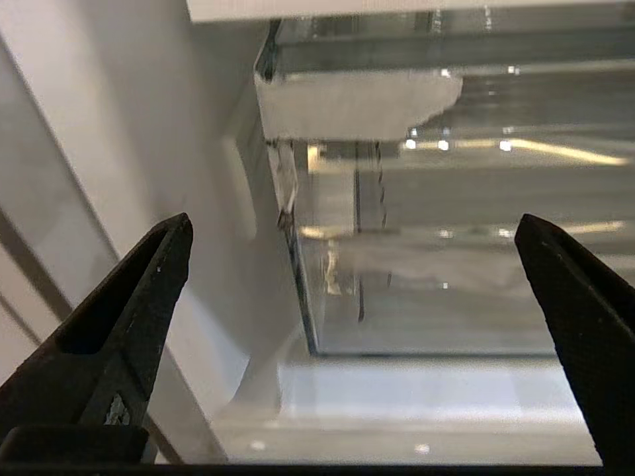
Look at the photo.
Does the point at x=465, y=447 or the white tape scrap at x=352, y=103 sit farther from the camera?
[1] the white tape scrap at x=352, y=103
[2] the point at x=465, y=447
[2] the point at x=465, y=447
distance camera the point at x=216, y=363
[1] 4.1 inches
[2] 7.3 inches
[2] 7.3 inches
Estimate the true distance between the white tape scrap at x=352, y=103 and the point at x=216, y=363.
[1] 4.9 inches
[2] 17.2 inches
[3] 9.2 inches
[4] 2.6 inches
[1] 4.9 inches
Tell me the distance from the viewpoint to the point at x=95, y=134.
[1] 4.3 inches
[2] 2.5 inches
[1] 4.3 inches
how far away is the point at x=340, y=110 from the point at x=430, y=106
[1] 0.5 inches
[2] 3.9 inches
[3] 1.0 inches
[4] 2.0 inches
[3] 1.0 inches
What's the depth to the point at x=340, y=110?
[1] 8.7 inches
[2] 4.9 inches
[2] 4.9 inches
